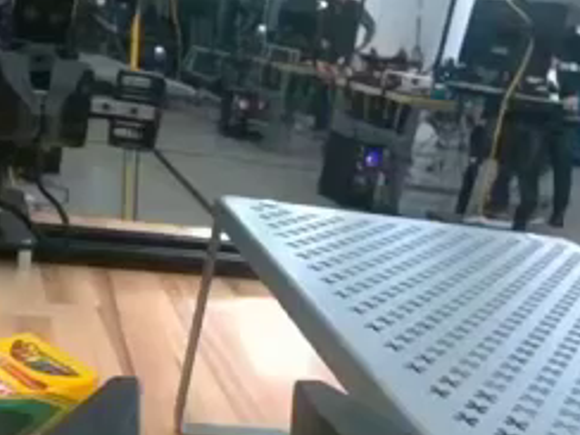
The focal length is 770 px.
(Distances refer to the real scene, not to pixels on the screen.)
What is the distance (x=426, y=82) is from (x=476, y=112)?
33.5 centimetres

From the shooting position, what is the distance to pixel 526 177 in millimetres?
3992

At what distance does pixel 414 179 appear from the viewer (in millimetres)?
4152

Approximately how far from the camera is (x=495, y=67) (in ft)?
14.316

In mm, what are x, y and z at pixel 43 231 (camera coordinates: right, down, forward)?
(-249, 14, 749)

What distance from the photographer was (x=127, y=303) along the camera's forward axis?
2.186ft

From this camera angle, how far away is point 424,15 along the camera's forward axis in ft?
14.883

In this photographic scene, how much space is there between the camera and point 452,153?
418.7 centimetres

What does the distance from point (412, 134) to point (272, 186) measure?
2.808ft

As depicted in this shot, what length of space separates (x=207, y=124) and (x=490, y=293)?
4.081 meters

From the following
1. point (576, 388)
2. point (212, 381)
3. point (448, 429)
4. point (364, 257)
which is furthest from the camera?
point (212, 381)

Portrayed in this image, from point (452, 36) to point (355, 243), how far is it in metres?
4.322

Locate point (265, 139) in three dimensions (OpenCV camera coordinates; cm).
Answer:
(-16.0, -44.0, 444.5)

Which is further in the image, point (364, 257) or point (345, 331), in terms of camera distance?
point (364, 257)

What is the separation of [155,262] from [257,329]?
0.496ft

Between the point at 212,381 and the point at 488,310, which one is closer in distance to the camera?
the point at 488,310

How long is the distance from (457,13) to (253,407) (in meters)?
4.295

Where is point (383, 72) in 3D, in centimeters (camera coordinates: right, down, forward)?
(48.4, -78.0, 438.2)

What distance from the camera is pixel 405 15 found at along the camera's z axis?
4.530 m

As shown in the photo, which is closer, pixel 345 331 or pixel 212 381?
pixel 345 331

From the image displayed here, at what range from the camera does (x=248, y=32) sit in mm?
4368

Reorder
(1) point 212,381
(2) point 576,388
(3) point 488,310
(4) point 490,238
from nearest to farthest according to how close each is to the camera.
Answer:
(2) point 576,388 → (3) point 488,310 → (4) point 490,238 → (1) point 212,381

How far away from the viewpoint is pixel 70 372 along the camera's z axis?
464 mm
